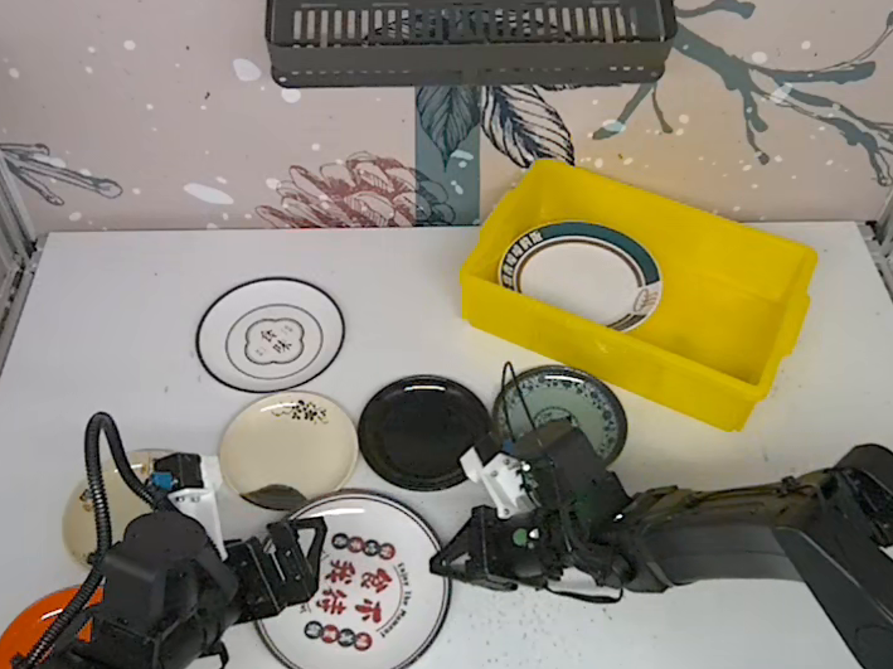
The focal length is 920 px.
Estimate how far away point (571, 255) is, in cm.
119.2
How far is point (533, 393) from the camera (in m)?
1.076
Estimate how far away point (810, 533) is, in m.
0.522
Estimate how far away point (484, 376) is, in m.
1.105
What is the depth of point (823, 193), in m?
1.236
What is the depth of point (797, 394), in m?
1.082
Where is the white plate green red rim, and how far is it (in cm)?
(602, 271), 118.1 cm
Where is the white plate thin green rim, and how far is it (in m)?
(260, 334), 1.139 m
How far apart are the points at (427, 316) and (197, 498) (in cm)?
47.0
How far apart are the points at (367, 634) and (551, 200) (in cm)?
61.2
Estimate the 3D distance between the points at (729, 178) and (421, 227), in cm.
42.6
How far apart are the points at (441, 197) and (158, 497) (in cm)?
67.1
